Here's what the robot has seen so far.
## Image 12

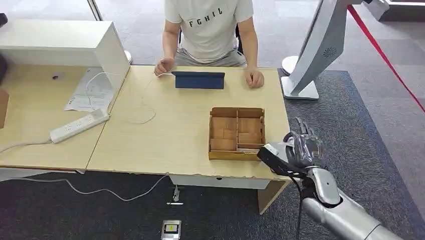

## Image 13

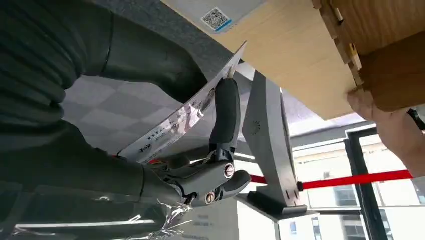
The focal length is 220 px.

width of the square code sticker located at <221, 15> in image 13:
23 mm
